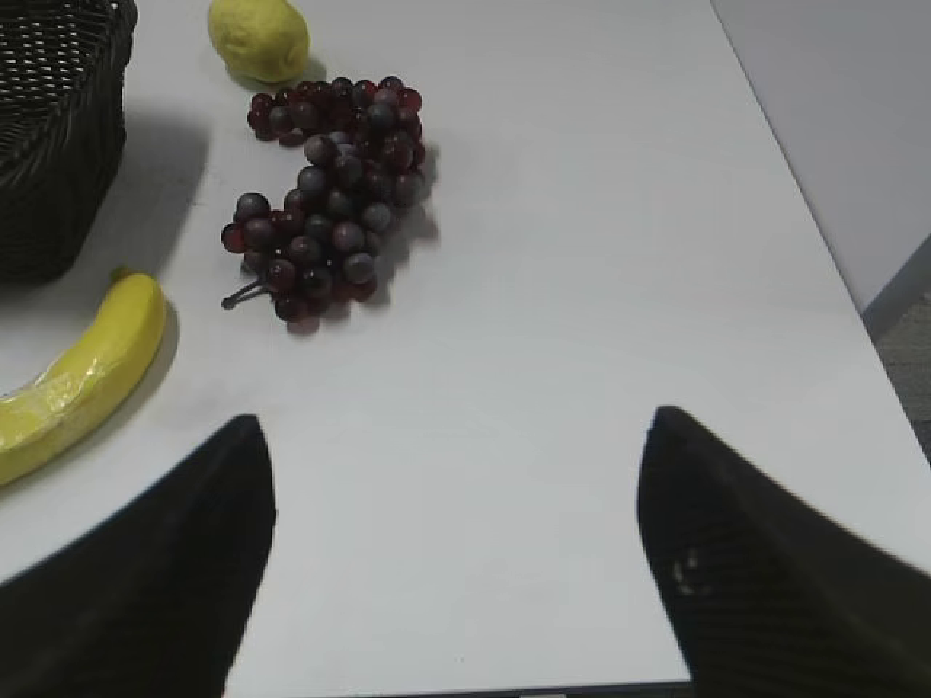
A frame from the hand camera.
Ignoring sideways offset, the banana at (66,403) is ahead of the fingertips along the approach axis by 19.3 cm.
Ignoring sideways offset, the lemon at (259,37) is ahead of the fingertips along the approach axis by 40.7 cm.
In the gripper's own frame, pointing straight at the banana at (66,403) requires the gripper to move down.
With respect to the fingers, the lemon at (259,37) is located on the left.
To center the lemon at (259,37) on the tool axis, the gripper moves 12.4 cm left and 4.9 cm up.
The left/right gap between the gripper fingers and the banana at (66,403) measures 18.0 cm left.
